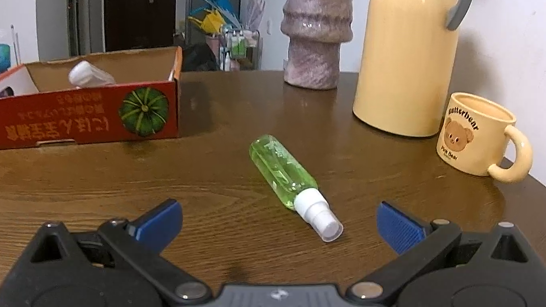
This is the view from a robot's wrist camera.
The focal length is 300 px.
Suppose a robot must pull the box at x=30, y=105, not push it, so it ends up further off-centre in the image. Which side of the box at x=30, y=105 should the gripper hold, left or right?
[A] left
[B] right
A
A case fits the pink vase at x=318, y=7 snugly. Would there be room to spare if the green bottle at x=291, y=183 were put in it instead?
[A] no
[B] yes
B
To fill a windowsill from end to end, which would you need a greater number of, the green bottle at x=291, y=183 or the pink vase at x=318, y=7?
[A] the pink vase
[B] the green bottle
B
